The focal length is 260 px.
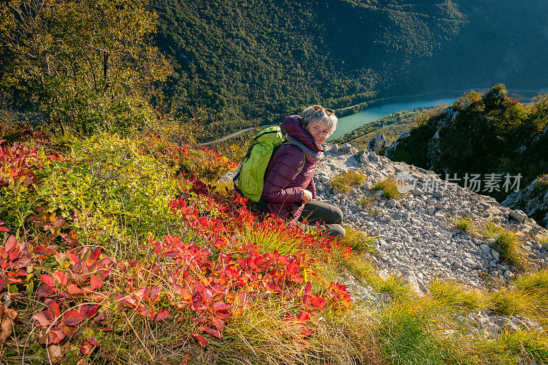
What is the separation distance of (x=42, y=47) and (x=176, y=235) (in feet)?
33.5

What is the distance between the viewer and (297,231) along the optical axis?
124 inches

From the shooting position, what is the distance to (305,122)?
330 centimetres

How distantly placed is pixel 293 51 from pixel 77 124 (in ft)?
259

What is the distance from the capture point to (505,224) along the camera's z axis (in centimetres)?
600

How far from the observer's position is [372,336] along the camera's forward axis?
209 centimetres

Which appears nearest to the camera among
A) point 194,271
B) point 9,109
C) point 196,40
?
point 194,271

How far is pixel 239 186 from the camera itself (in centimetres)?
358

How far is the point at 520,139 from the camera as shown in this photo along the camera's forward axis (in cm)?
1662

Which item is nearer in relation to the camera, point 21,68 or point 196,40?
point 21,68

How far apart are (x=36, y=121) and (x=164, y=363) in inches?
448

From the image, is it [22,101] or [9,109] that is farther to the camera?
[9,109]

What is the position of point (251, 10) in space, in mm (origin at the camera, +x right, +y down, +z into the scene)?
(-6296, -48628, 74562)

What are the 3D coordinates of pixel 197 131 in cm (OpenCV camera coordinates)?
(-361, -243, 1245)

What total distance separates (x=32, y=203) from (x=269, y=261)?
1692mm

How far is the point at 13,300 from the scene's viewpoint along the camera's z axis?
4.51 ft

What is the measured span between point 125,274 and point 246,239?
1.17 meters

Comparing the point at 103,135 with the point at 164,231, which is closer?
the point at 164,231

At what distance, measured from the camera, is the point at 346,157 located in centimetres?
795

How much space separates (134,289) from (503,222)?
7633 millimetres

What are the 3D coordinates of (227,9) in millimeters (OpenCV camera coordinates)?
(-11948, -44606, 68125)

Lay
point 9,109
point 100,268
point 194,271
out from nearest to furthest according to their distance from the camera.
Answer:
1. point 100,268
2. point 194,271
3. point 9,109

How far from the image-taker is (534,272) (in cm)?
468
